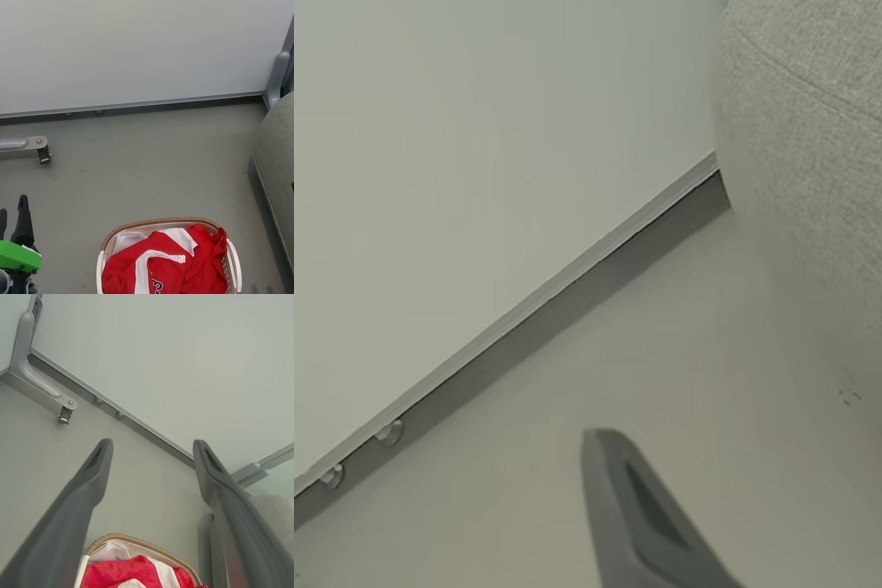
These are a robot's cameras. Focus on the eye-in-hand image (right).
Prompt: Along the viewing direction, how far away is the spot at pixel (x=674, y=416) in inches? Format: JSON
Response: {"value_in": 25.8}

Prompt: Checking: how far is the spot at pixel (x=568, y=367) from my camera right now in inches? Format: JSON
Response: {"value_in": 30.0}

Prompt: Distance of the spot at pixel (x=529, y=458) relative to the spot at pixel (x=439, y=522) in inches? Format: JSON
Response: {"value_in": 4.6}

